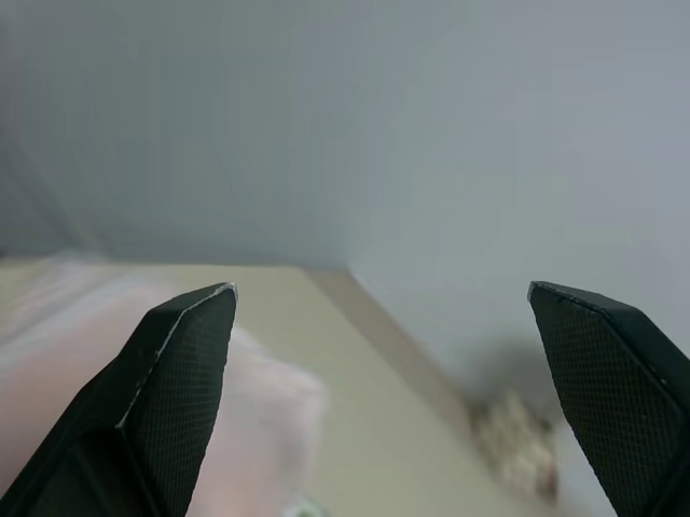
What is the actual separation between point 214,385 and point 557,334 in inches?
2.86

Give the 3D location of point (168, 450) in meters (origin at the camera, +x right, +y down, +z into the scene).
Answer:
(-0.027, 0.030, 0.065)

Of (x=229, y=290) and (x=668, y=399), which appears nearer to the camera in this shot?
(x=668, y=399)

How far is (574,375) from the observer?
8.3 cm

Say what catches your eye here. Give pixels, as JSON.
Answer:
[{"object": "towel", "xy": [260, 432]}]

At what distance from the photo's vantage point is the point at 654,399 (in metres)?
0.061

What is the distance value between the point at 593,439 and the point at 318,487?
10.33 inches

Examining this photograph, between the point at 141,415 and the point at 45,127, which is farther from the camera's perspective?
the point at 45,127

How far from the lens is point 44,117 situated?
0.840 meters

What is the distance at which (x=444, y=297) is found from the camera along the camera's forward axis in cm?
80.7

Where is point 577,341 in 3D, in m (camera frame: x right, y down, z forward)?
(0.045, 0.016, 0.082)

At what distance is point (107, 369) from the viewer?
0.207 ft

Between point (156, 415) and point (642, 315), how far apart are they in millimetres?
81

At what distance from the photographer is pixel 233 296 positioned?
104 millimetres

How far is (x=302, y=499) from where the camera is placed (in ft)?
0.911

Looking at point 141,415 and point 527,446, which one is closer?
point 141,415

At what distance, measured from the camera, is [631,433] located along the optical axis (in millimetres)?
66
